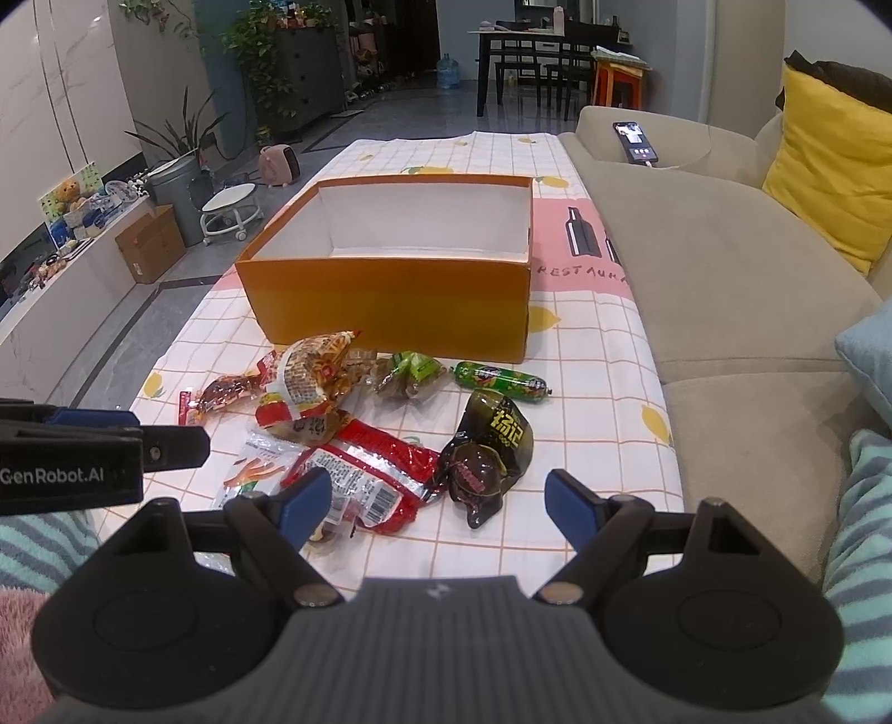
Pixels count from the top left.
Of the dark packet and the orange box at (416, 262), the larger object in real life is the orange box.
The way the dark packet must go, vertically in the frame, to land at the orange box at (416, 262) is up.
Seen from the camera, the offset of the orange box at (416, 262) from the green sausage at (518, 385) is 9cm to the left, 10cm up and 2cm back.
